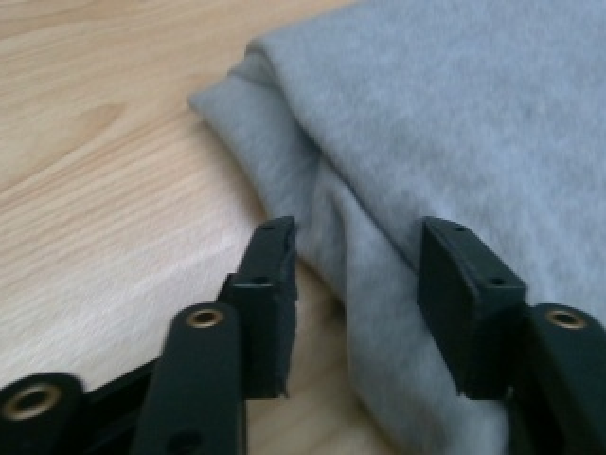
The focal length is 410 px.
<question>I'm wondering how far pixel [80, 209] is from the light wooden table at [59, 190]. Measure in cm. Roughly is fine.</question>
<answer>1 centimetre</answer>
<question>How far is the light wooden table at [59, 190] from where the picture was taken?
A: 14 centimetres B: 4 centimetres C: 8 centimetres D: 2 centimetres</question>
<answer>A</answer>
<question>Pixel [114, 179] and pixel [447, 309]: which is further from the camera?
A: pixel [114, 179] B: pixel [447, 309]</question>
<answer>A</answer>
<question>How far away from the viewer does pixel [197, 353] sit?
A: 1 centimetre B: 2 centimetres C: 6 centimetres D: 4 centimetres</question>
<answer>C</answer>
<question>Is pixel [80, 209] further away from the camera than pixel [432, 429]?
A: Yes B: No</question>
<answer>A</answer>
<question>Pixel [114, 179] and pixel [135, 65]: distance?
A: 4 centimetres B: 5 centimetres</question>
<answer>B</answer>
